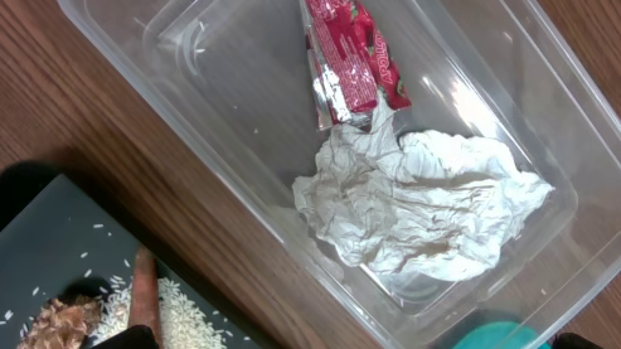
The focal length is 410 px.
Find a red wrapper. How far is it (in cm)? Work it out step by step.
Location: (352, 66)
Edge pixels: (308, 55), (385, 40)
Size in pixels = √((385 − 308)² + (55 − 40)²) = 78 px
Actual size ≈ 5.4 cm
Distance = focal length × actual size / size in pixels = 410 × 5.4 / 78 = 28.4 cm
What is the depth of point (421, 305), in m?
0.335
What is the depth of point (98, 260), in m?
0.302
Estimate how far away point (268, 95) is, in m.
0.301
